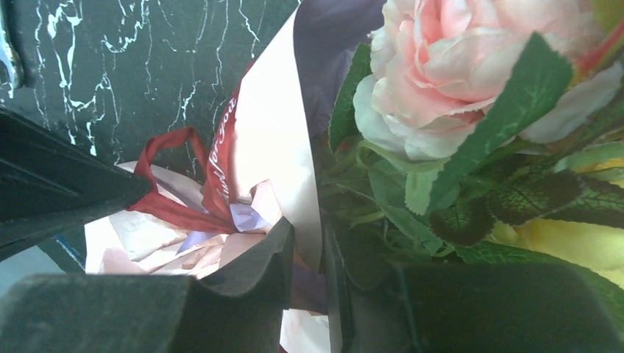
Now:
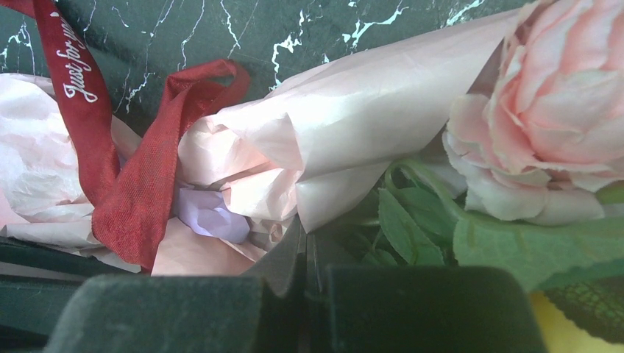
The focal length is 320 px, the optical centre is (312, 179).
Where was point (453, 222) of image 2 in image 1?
moved
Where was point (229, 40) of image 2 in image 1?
[250, 37]
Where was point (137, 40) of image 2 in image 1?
[184, 59]
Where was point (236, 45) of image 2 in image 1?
[256, 39]
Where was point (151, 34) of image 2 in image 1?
[193, 51]
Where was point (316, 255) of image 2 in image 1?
on the gripper
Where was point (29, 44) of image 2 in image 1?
[109, 87]
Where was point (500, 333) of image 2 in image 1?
on the gripper
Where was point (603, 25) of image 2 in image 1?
out of view
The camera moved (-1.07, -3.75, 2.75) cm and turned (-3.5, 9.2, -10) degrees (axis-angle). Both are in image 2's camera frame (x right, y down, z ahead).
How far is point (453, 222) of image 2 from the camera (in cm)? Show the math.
Match in image 1: it moved, so can't triangulate
Depth ≈ 8.7 cm
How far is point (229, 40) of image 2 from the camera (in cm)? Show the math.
Match in image 1: (250, 37)
Lens distortion: small
With the camera's turn undone = (250, 37) rotated by (3.5, -9.2, 10) degrees = (222, -7)
Parallax in y = -7 - 40 = -47 px
Pixels from centre = -7 - 179 = -186 px
Depth = (focal length · move down - pixels from centre · move ahead) / parallax = (320 · (-3.75) - (-186) · 2.75) / (-47) = (-1200 - (-511.5)) / (-47) = -688.5 / (-47) = 14.6 cm
